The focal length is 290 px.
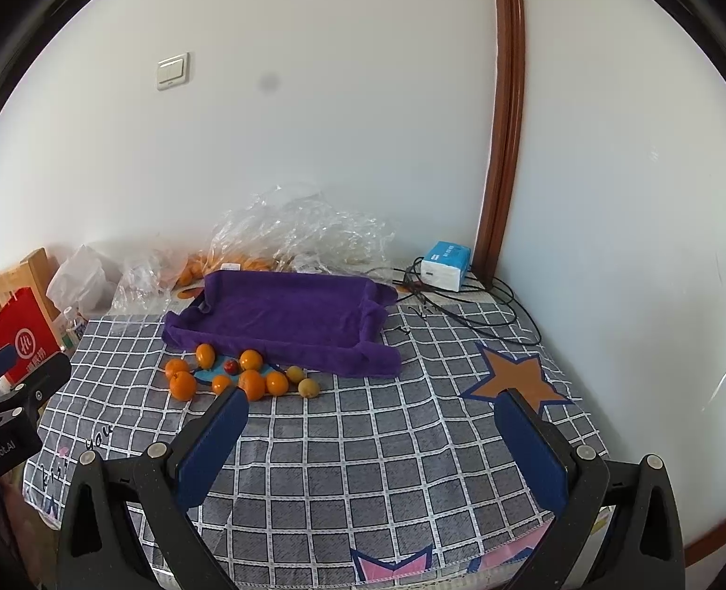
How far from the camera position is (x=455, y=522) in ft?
0.719

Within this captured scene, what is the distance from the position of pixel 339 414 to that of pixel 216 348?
221mm

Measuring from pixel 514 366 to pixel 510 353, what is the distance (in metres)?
0.028

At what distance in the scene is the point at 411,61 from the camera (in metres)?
0.497

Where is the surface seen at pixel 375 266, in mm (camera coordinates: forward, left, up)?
(653, -28, 65)

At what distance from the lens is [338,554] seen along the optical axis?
19.6 cm

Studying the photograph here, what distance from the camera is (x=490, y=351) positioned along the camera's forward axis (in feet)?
1.449

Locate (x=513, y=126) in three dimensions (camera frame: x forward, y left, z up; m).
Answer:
(0.541, -0.356, 0.411)

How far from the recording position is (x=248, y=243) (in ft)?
2.057

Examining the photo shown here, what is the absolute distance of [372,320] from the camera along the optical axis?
0.461 metres

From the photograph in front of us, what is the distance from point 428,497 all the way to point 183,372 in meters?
0.351

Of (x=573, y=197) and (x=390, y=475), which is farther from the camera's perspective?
(x=573, y=197)

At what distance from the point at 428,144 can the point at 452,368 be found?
20.02 inches

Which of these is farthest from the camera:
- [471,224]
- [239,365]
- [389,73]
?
[471,224]

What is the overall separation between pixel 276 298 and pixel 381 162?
38.5cm

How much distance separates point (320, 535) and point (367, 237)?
541 mm

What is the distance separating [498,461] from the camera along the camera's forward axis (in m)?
0.274

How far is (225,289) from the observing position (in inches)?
21.96

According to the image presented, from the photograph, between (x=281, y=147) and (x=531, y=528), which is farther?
(x=281, y=147)

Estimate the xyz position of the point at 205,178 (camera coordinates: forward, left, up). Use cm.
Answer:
(58.1, 37.7, 28.2)

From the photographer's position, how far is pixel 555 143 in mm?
434

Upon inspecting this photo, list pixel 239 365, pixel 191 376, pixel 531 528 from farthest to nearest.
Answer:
pixel 239 365
pixel 191 376
pixel 531 528

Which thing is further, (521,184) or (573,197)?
(521,184)
